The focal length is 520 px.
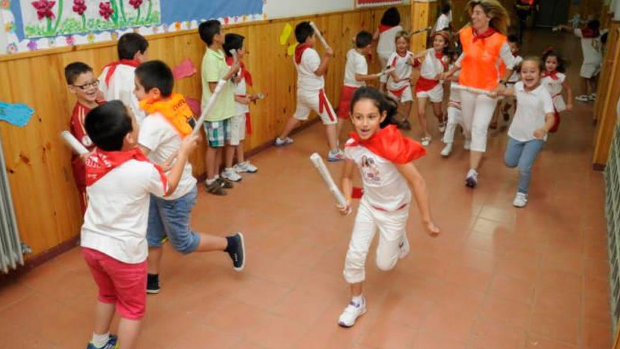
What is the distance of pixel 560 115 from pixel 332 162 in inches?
133

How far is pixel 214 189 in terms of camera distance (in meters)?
4.32

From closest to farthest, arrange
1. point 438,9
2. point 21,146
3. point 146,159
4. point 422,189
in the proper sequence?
point 146,159 → point 422,189 → point 21,146 → point 438,9

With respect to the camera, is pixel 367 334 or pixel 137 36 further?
pixel 137 36

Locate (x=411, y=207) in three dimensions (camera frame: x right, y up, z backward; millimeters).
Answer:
(799, -257, -4117)

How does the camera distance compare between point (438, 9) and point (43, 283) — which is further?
point (438, 9)

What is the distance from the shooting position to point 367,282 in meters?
3.13

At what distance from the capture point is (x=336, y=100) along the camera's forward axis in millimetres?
6733

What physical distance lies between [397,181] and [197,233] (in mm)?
1168

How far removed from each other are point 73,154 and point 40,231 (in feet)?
1.67

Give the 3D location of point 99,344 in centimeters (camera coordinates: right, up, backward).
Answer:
(-97, -79, -241)

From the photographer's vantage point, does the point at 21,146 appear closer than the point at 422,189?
No

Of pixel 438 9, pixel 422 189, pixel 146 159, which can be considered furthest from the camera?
pixel 438 9

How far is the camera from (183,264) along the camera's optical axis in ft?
10.7

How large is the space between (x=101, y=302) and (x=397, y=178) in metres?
1.47

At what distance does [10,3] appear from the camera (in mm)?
2757

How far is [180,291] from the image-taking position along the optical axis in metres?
2.99

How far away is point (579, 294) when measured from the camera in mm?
2995

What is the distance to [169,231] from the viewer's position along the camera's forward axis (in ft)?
9.05

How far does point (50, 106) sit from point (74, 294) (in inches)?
43.5

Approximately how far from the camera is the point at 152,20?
3714 millimetres

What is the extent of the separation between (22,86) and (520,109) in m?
3.42

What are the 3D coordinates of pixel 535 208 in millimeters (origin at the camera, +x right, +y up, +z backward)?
(1756, -268, -4091)
